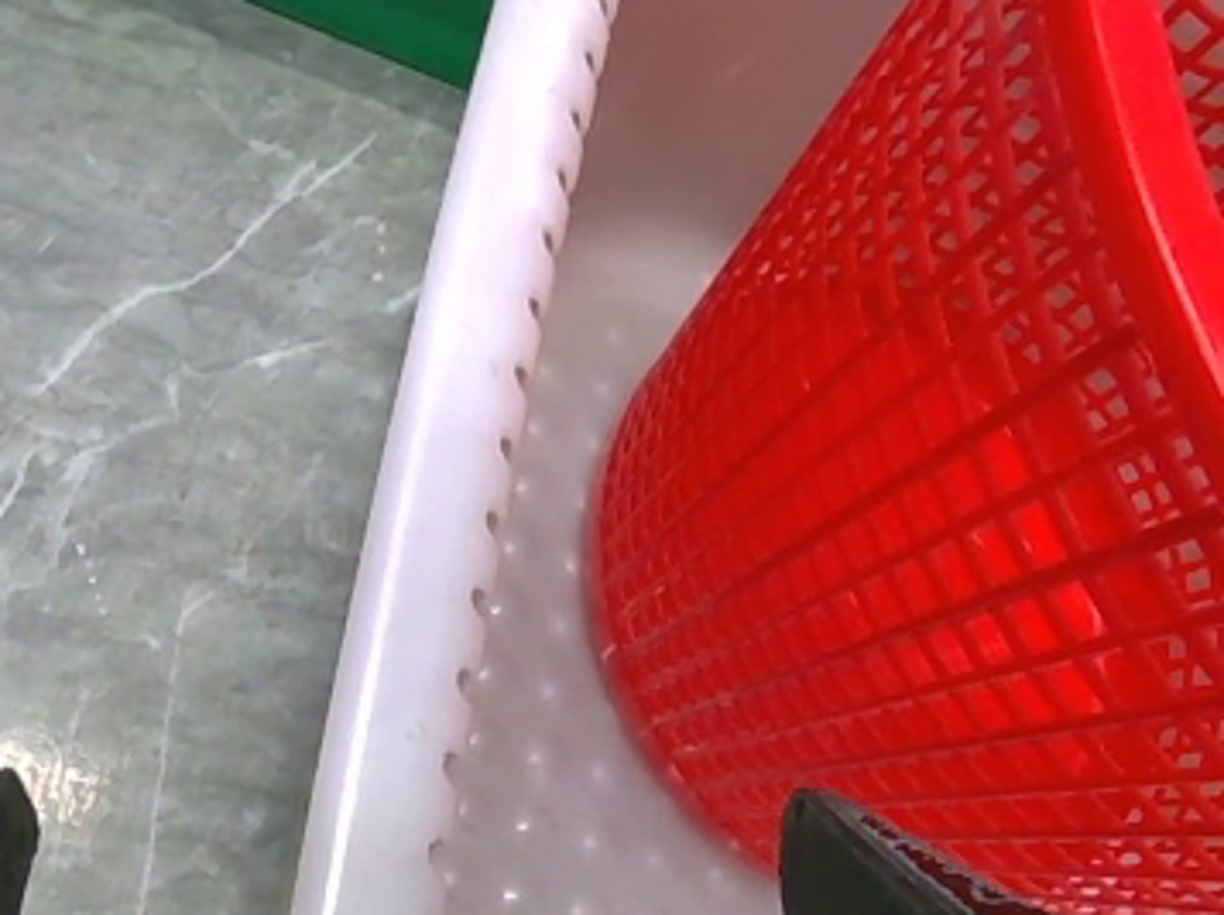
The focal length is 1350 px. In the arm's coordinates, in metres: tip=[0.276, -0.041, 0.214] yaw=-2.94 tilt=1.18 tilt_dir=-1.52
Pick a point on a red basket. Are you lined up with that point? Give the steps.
Red basket: pixel (1078, 481)
Where the gripper would land if lowered vertically: (343, 839)
Gap right in the image ≈ 0.081 m
Gap up in the image ≈ 0.044 m
Image right, in the arm's axes = (cos(yaw), sin(yaw)) = (cos(-2.94), sin(-2.94)) = (-0.980, -0.200)
Image up, in the arm's axes = (-sin(yaw), cos(yaw)) = (0.200, -0.980)
Move = gap right · image right + gap up · image up = 0.081 · (-0.980, -0.200) + 0.044 · (0.200, -0.980) = (-0.071, -0.059) m
Target = tip + move = (0.276, -0.041) + (-0.071, -0.059) = (0.205, -0.100) m
Distance to move = √((-0.071)² + (-0.059)²) = 0.092 m
Lined up (within 0.02 m)? 0.092 ≥ 0.02, so no
